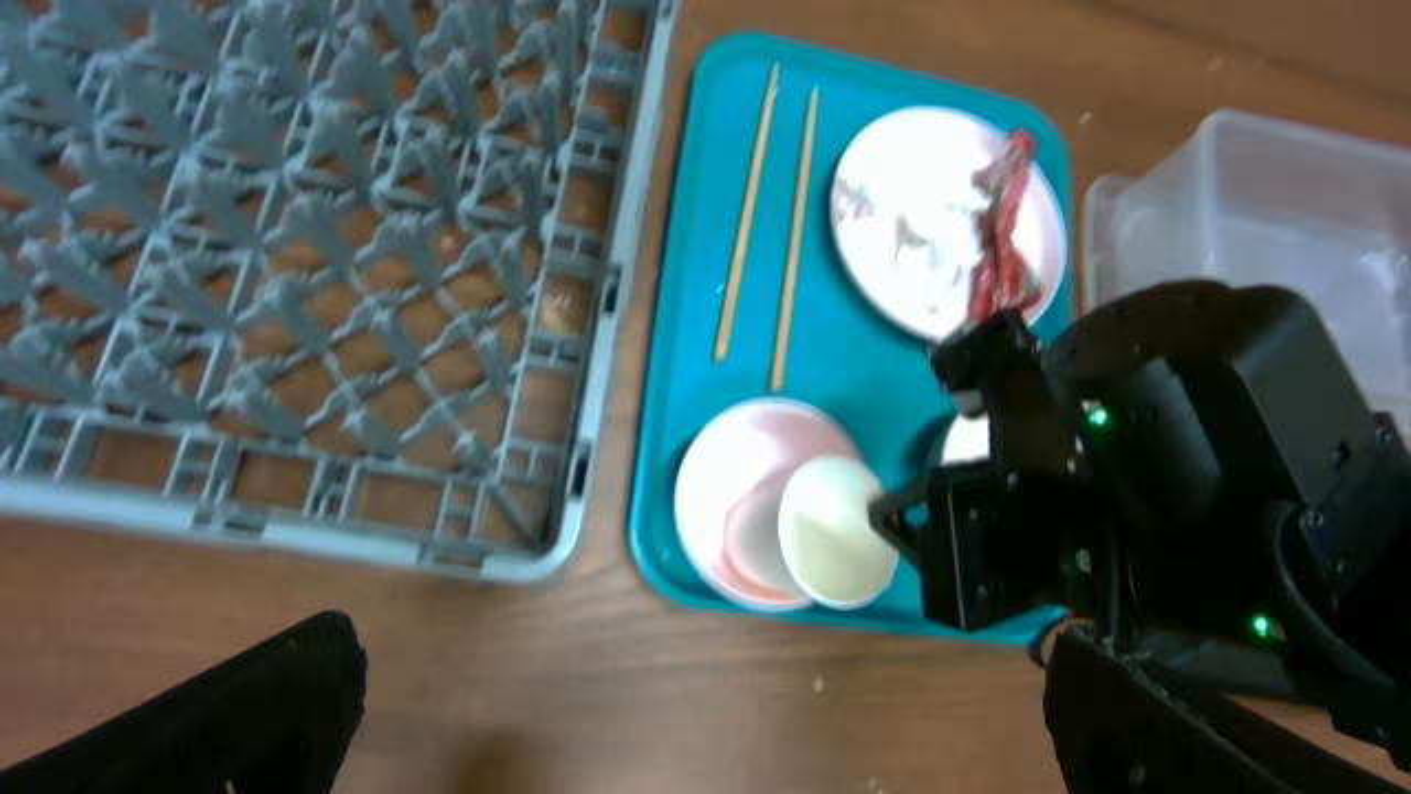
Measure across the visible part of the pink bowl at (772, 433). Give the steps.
Physical size ≈ 12.2 cm
Edges: (725, 596), (791, 399)
Size in pixels = √((791 - 725)² + (596 - 399)²) = 208 px
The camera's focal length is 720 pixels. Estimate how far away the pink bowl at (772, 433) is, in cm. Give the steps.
Depth = focal length · physical size / size in pixels = 720 · 12.2 / 208 = 42.2 cm
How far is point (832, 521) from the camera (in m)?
0.381
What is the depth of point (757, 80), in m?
0.533
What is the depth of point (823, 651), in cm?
45.2
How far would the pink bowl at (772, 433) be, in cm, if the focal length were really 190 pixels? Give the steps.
Depth = focal length · physical size / size in pixels = 190 · 12.2 / 208 = 11.1 cm
